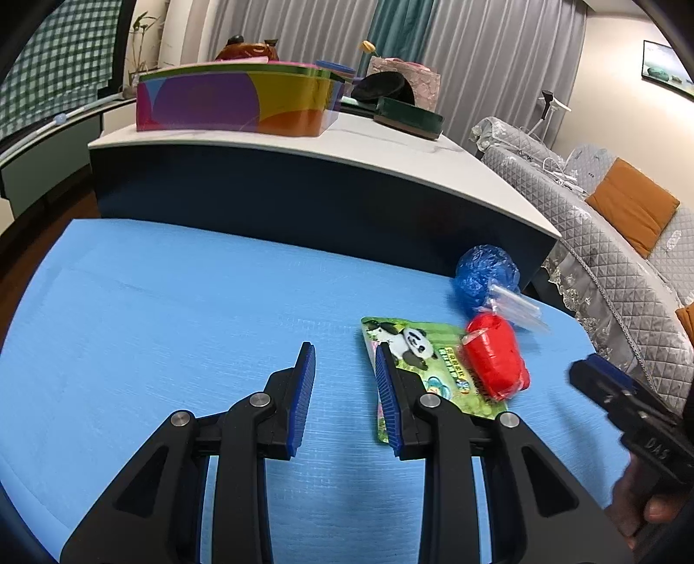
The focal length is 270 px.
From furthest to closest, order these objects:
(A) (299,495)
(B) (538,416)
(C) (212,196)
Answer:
(C) (212,196) → (B) (538,416) → (A) (299,495)

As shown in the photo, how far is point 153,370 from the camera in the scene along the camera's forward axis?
0.138 metres

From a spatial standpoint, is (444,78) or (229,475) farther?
(444,78)

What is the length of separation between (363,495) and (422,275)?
0.211m

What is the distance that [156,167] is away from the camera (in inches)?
8.08

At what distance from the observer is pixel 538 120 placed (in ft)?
4.584

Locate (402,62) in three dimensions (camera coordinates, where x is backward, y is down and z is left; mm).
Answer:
(-550, -622, -156)

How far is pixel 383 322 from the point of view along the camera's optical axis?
19.6 cm

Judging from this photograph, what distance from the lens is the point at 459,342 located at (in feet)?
0.679

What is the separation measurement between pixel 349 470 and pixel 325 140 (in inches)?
10.88

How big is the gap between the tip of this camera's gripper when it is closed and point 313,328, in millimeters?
71

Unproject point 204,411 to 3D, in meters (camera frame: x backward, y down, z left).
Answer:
(-0.131, 0.078, 0.086)

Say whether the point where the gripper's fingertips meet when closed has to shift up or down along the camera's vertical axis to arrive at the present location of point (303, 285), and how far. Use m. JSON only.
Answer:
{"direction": "up", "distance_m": 0.033}

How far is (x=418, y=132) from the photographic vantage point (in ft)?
1.415

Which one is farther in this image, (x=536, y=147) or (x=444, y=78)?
(x=444, y=78)

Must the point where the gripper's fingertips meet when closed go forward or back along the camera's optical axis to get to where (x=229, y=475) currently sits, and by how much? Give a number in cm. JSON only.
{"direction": "back", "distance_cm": 8.4}

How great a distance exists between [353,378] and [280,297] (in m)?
0.087

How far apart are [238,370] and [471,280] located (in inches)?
8.12

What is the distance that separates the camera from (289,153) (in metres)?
0.202

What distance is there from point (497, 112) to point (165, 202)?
226.8 centimetres

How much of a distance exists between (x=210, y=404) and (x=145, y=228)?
0.222 meters

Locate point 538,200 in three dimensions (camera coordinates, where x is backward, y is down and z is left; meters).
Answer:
(-0.837, -0.333, -0.767)

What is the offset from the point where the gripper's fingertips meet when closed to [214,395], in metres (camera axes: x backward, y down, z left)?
(-0.011, 0.035, 0.083)

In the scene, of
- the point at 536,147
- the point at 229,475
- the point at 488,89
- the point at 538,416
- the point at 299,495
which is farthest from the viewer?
the point at 488,89

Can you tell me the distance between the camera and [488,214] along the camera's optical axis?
22.5 centimetres

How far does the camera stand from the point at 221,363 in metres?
0.158
